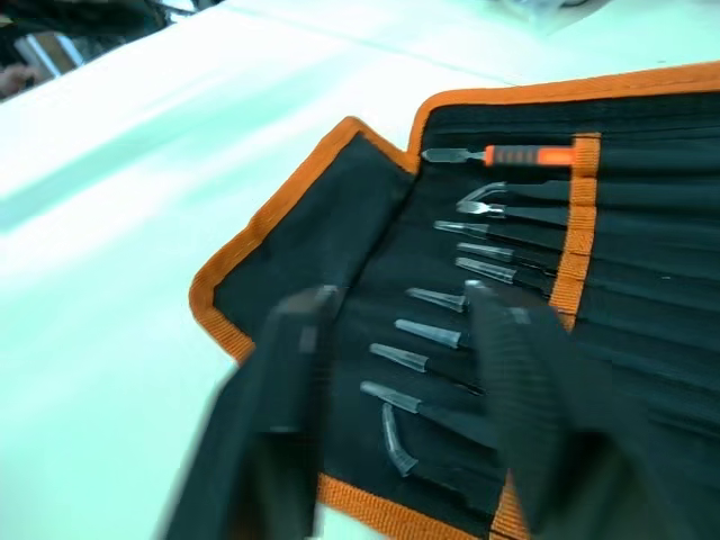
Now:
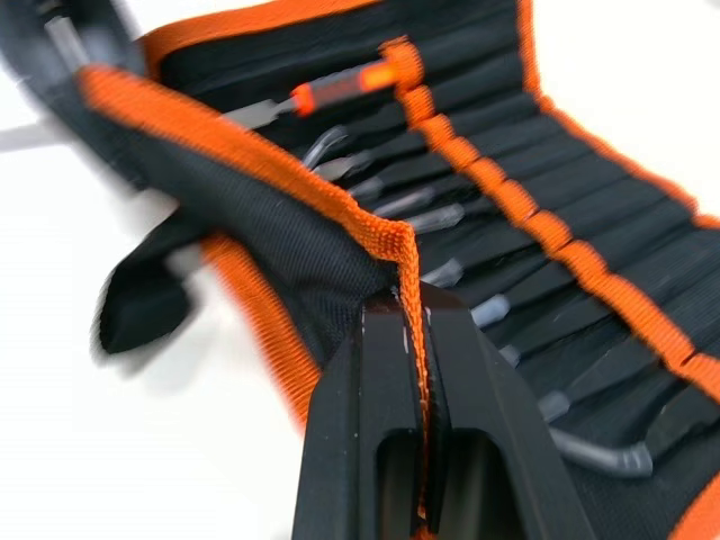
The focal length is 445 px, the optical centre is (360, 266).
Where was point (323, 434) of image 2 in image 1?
on the gripper
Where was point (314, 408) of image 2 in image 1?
on the gripper
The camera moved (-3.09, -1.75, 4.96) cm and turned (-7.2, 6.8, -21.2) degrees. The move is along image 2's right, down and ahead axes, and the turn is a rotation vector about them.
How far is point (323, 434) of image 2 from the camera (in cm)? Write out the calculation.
In image 1: it moves with the camera, so can't triangulate
Estimated depth ~ 5.9 cm
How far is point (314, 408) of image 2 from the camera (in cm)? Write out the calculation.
In image 1: it moves with the camera, so can't triangulate
Estimated depth ~ 6.2 cm
